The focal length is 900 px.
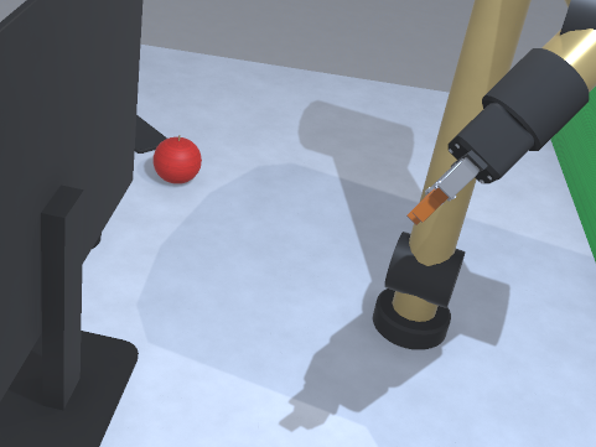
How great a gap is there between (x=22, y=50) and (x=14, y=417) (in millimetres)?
458

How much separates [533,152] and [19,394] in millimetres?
1113

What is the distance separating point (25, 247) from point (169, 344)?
1.125 ft

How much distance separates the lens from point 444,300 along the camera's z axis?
3.872 feet

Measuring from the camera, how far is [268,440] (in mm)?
1057

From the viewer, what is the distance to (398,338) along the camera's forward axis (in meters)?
1.219

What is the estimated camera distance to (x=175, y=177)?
1.447m

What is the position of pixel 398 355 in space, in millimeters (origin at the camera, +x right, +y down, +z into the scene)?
(134, 177, 1214)

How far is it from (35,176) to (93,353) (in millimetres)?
337

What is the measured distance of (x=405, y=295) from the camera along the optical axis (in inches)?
47.62

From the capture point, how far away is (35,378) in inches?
41.97

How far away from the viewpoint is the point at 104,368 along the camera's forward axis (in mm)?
1097

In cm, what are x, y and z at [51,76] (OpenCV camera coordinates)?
(-23.2, -13.9, 83.5)

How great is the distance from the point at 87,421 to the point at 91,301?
0.737 feet

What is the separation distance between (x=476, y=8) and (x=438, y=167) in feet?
0.658

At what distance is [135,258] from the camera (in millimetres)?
1302

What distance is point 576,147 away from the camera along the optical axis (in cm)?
165.1

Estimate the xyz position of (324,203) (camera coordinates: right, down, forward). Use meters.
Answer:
(0.043, -0.033, 1.498)
